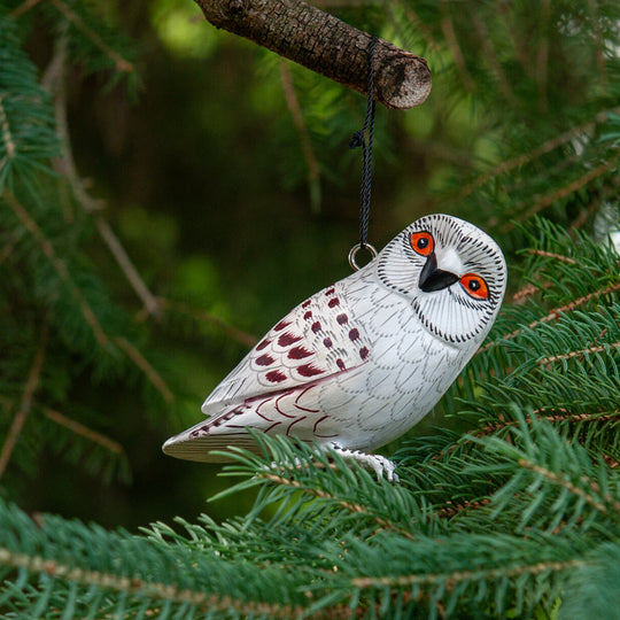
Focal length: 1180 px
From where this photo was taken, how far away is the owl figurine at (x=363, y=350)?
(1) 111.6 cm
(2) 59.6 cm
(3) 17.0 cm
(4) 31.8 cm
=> 4
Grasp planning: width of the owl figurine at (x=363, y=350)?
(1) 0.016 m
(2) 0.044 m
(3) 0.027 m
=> 2
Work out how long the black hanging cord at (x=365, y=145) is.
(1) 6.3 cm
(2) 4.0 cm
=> 1
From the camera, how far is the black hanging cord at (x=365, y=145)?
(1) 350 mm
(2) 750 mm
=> 1
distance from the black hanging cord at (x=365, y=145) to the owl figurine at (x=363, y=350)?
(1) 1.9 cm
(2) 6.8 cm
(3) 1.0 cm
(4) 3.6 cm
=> 2
